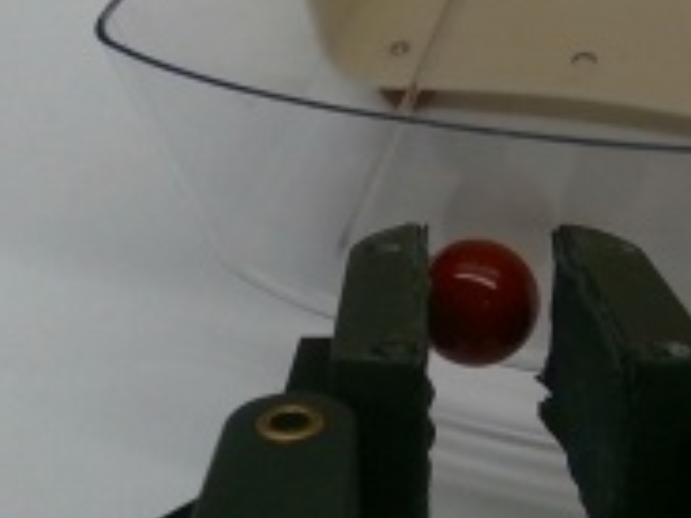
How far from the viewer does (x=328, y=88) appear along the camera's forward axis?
0.224 metres

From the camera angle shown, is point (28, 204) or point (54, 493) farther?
point (28, 204)

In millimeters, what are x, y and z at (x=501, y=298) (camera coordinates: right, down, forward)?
(19, 5, 96)

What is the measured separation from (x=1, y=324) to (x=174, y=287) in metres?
0.042

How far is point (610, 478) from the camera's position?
0.251 ft

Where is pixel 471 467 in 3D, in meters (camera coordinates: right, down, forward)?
(0.025, 0.040, 0.156)

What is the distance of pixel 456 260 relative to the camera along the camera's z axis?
0.322 feet

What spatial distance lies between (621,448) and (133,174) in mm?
176

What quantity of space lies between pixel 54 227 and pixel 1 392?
4.7 centimetres

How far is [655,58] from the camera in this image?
0.203 m

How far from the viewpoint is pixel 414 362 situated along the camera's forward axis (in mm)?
74

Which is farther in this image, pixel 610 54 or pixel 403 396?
pixel 610 54

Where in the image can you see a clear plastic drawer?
[249, 170]

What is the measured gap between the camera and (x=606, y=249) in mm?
93

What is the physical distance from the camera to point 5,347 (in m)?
0.198

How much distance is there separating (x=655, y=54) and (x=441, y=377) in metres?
0.105

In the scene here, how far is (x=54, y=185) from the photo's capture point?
0.748ft

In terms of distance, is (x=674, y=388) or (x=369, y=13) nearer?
(x=674, y=388)

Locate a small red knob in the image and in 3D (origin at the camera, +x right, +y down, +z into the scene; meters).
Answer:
[486, 302], at (0.017, 0.005, 0.096)
